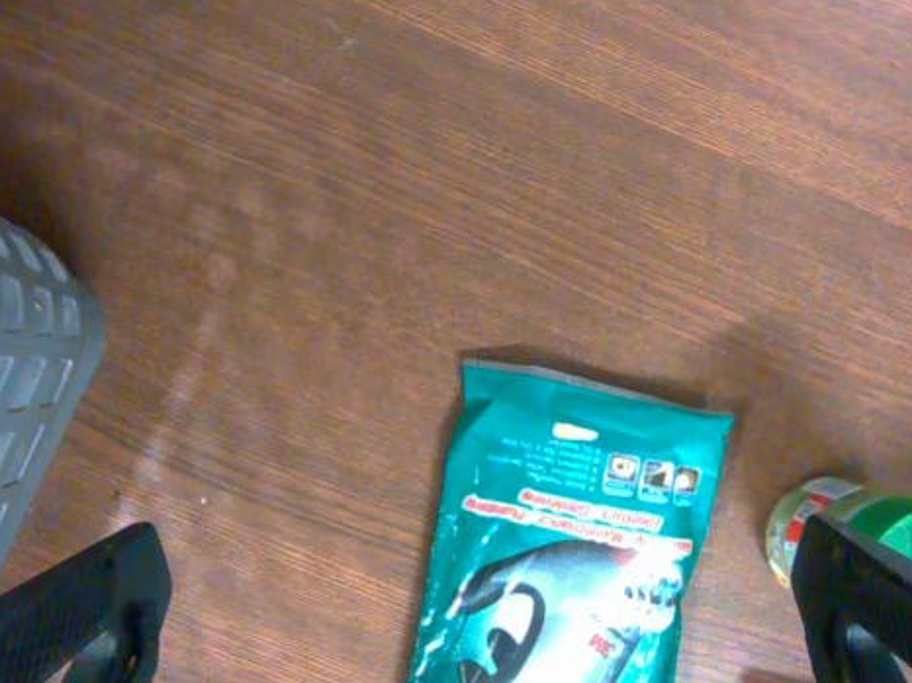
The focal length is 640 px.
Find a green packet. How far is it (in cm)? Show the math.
Location: (586, 460)
Edges: (438, 517), (694, 563)
Size in the image = √((694 − 438)² + (563 − 517)²) = 260 px
Real size ≈ 12.9 cm
Distance from the camera = focal length × real size ÷ size in the image = 640 × 12.9 ÷ 260 = 31.8 cm
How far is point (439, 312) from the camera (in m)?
0.34
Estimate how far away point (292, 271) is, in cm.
33.8
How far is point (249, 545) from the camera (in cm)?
32.4
